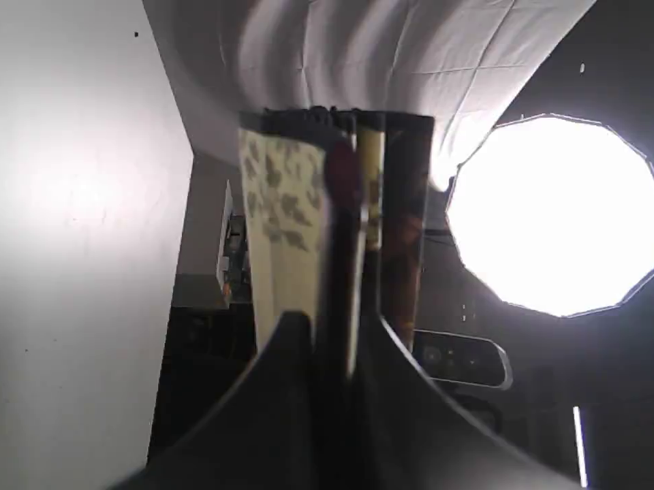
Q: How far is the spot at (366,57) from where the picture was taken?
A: Roughly 1.98 m.
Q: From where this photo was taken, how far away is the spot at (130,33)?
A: Close to 0.44 m.
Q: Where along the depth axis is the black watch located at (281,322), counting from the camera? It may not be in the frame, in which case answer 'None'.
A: None
